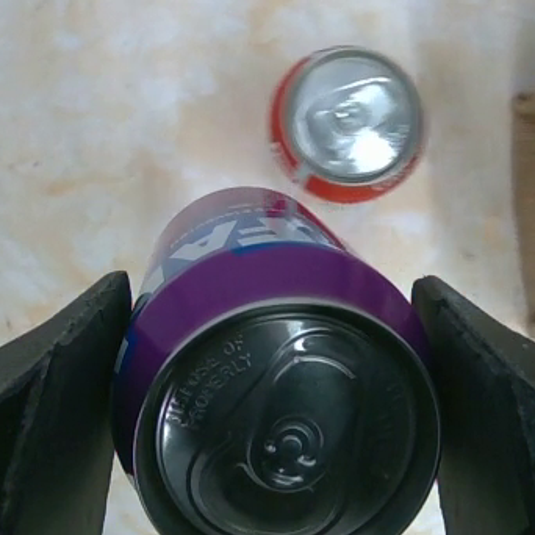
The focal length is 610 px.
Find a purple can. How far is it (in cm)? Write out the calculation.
Pixel: (277, 420)
Edge pixels: (114, 386), (430, 386)
Size in pixels = 430 - 114 = 316 px
True size ≈ 5.6 cm
Depth = focal length · true size / size in pixels = 610 · 5.6 / 316 = 10.8 cm
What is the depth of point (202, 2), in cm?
35.3
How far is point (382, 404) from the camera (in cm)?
10.5
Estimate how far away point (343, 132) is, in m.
0.237
